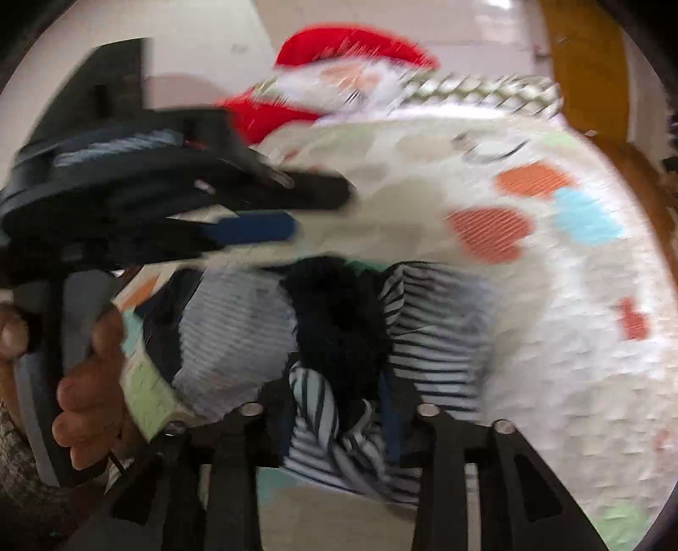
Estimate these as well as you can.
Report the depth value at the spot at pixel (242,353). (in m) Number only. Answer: 0.187
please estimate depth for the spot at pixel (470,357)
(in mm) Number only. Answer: 131
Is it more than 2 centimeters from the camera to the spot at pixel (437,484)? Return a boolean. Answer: True
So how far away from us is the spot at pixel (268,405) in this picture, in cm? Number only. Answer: 8.6
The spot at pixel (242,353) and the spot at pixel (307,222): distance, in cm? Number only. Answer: 17.4
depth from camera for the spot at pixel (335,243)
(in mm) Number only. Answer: 257
